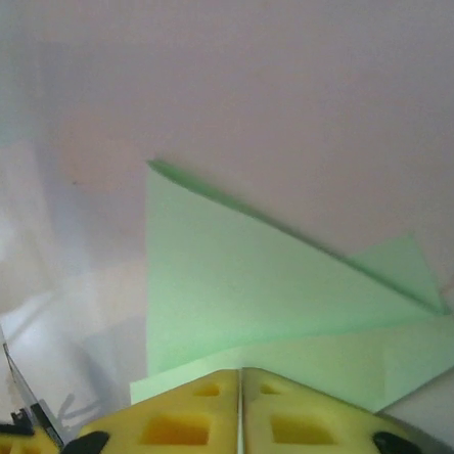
Q: how much to move the arm left or right and up or down so it lines up with the folded paper plane seen at (247, 276)
A rough figure will do.
A: You'd go 1 millimeter to the right and 24 millimeters up.
Q: how far ahead along the gripper direction is the folded paper plane seen at (247, 276)
A rough figure will do.
A: About 11 millimeters along the axis.
